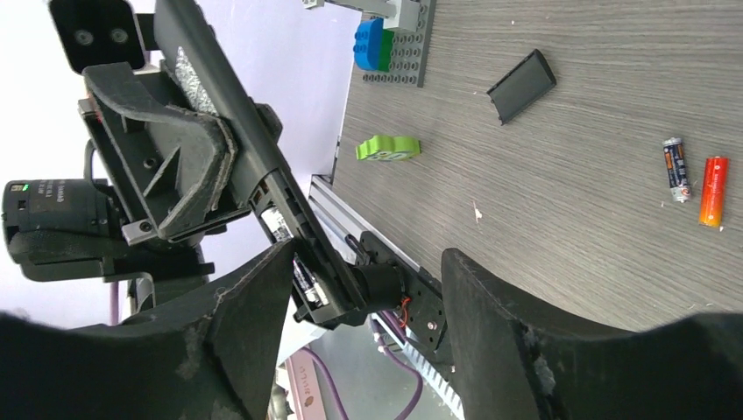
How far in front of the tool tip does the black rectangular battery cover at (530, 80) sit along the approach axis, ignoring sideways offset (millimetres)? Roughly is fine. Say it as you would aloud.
two hundred twenty-one millimetres
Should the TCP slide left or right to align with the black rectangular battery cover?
right
